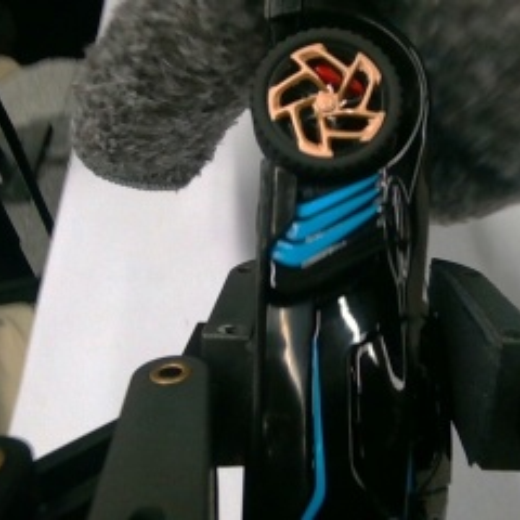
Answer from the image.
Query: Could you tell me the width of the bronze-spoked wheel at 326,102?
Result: 23 millimeters
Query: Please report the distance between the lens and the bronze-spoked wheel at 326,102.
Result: 74 millimeters
